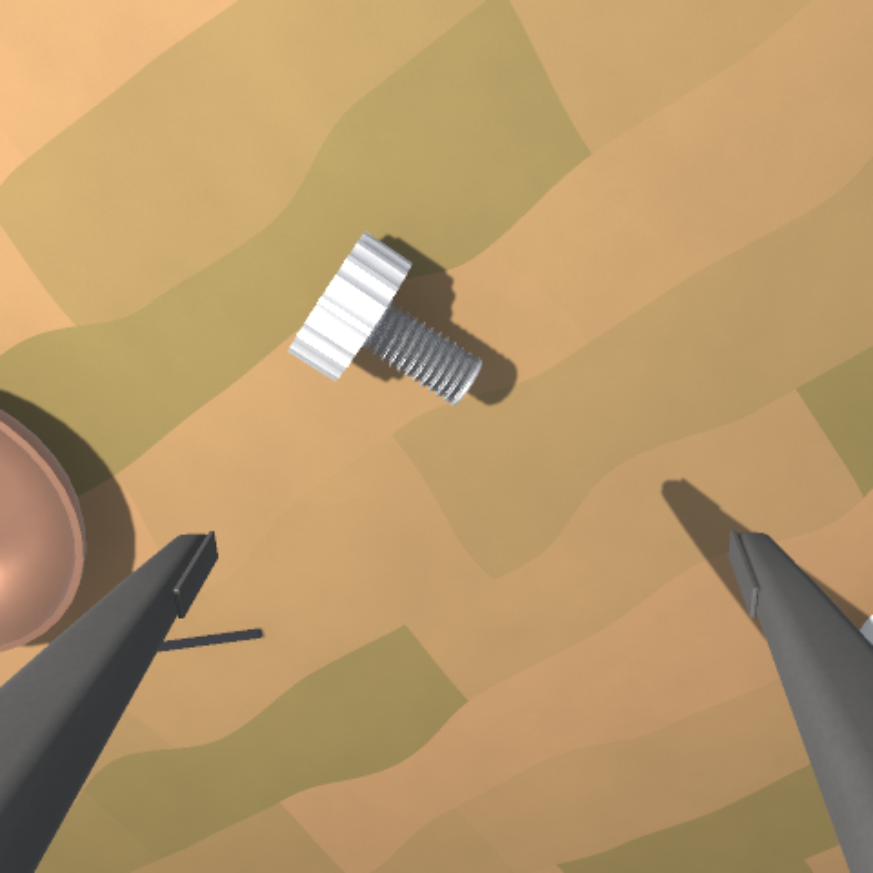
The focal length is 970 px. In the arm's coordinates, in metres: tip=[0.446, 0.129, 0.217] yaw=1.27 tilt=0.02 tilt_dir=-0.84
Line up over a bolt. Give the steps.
Bolt: pixel (395, 337)
Going straight down, the gripper lands at: (510, 244)
Gap right in the picture ≈ -0.038 m
Gap up in the picture ≈ -0.024 m
Picture right, in the arm's axes = (cos(yaw), sin(yaw)) = (cos(1.27), sin(1.27)) = (0.296, 0.955)
Picture up, in the arm's axes = (-sin(yaw), cos(yaw)) = (-0.955, 0.296)
Move = gap right · picture right + gap up · picture up = -0.038 · (0.296, 0.955) + (-0.024) · (-0.955, 0.296) = (0.012, -0.043) m
New position = tip + move = (0.446, 0.129) + (0.012, -0.043) = (0.458, 0.086) m
Distance to move = √(0.012² + (-0.043)²) = 0.045 m
Lined up before moving (within 0.02 m)? 0.045 ≥ 0.02, so no
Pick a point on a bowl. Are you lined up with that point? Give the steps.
Bowl: pixel (0, 530)
Going straight down, the gripper lands at: (510, 244)
Gap right in the picture ≈ -0.207 m
Gap up in the picture ≈ -0.116 m
Picture right, in the arm's axes = (cos(yaw), sin(yaw)) = (cos(1.27), sin(1.27)) = (0.296, 0.955)
Picture up, in the arm's axes = (-sin(yaw), cos(yaw)) = (-0.955, 0.296)
Move = gap right · picture right + gap up · picture up = -0.207 · (0.296, 0.955) + (-0.116) · (-0.955, 0.296) = (0.050, -0.232) m
New position = tip + move = (0.446, 0.129) + (0.050, -0.232) = (0.496, -0.103) m
Distance to move = √(0.050² + (-0.232)²) = 0.237 m
Lined up (within 0.02 m)? 0.237 ≥ 0.02, so no
